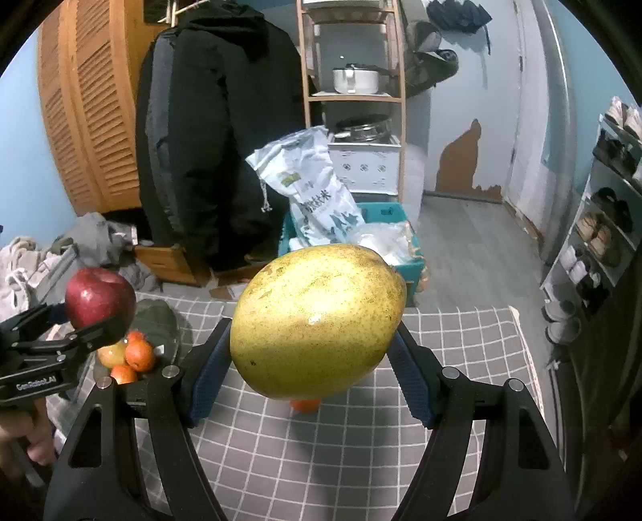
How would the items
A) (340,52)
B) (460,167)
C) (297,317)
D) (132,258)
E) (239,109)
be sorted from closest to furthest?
(297,317) → (239,109) → (340,52) → (132,258) → (460,167)

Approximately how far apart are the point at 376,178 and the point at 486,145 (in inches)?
46.09

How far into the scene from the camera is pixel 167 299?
0.48 metres

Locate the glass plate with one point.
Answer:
[161,321]

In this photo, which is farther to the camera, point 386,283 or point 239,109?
point 239,109

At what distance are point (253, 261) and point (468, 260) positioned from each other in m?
0.99

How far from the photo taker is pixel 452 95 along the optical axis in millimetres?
1053

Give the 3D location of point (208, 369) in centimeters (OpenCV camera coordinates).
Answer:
(-3.7, 4.0, 7.8)

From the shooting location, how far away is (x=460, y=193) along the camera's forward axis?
1.46 m

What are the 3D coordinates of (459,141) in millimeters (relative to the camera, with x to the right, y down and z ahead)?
(945, -747, 1233)

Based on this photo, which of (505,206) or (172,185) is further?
(505,206)

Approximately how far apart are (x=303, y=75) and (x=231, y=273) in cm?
73.7

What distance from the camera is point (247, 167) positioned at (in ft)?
1.97

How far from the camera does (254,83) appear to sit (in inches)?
20.39

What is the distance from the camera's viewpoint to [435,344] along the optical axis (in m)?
0.37

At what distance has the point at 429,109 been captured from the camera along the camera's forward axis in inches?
31.45

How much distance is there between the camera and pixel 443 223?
126.8 cm

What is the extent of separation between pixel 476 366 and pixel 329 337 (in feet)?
1.27
